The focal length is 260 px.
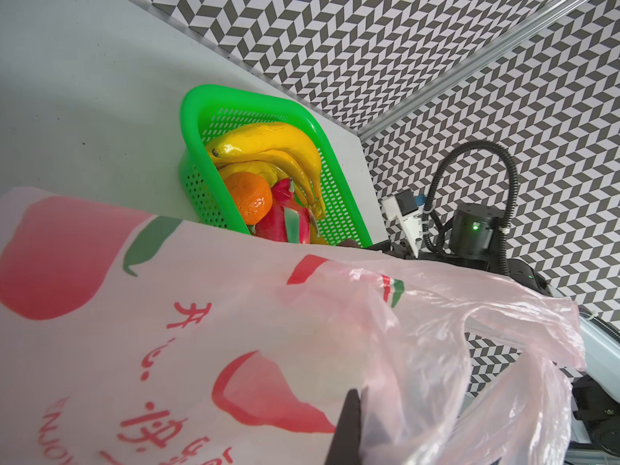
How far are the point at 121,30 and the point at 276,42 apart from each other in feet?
0.80

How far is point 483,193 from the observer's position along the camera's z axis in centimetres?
67.1

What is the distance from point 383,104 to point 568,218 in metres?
0.56

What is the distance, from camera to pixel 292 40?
0.54m

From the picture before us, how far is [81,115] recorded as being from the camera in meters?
0.33

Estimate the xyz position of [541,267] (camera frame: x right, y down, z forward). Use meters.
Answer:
(0.606, 0.082, 0.590)

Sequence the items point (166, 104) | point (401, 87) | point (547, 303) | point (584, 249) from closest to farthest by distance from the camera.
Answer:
point (547, 303)
point (166, 104)
point (584, 249)
point (401, 87)

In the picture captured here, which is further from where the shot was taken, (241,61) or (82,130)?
(241,61)

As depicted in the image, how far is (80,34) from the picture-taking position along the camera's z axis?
1.169ft

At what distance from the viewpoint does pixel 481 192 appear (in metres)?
0.67

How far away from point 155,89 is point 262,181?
0.20 metres

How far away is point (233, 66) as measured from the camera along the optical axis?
52.3cm

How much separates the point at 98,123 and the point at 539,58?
87.7 centimetres

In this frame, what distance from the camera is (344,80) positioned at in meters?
0.66

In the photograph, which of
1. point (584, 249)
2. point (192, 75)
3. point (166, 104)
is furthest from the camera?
point (584, 249)

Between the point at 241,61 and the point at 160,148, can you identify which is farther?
the point at 241,61

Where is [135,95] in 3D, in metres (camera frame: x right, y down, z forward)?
(-0.208, -0.155, 0.375)

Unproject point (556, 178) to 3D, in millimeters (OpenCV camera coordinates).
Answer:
(612, -130, 567)

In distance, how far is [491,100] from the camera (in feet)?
2.14

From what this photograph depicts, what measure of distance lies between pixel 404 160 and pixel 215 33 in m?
0.57

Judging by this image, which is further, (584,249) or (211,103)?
(584,249)

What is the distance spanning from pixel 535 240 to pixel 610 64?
0.39m

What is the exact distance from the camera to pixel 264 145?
14.16 inches
